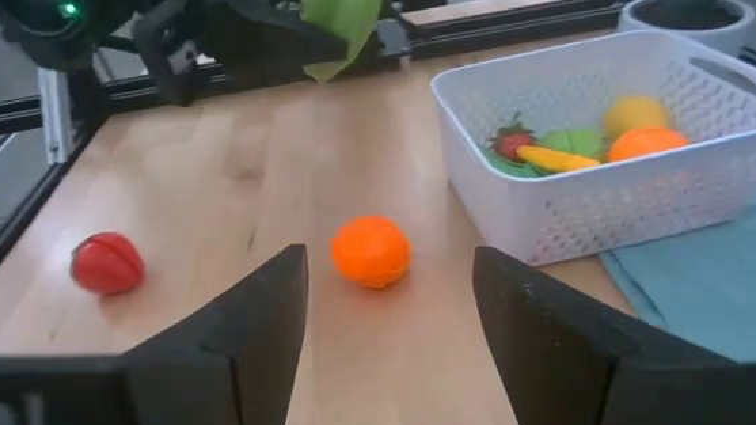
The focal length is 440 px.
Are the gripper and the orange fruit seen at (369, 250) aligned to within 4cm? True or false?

False.

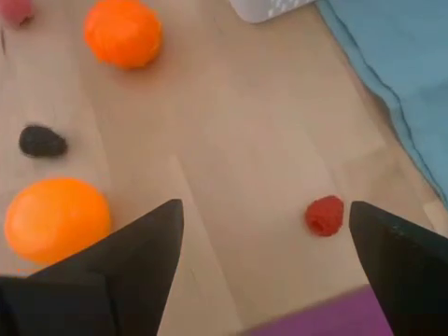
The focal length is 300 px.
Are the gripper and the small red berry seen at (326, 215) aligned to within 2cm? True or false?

False.

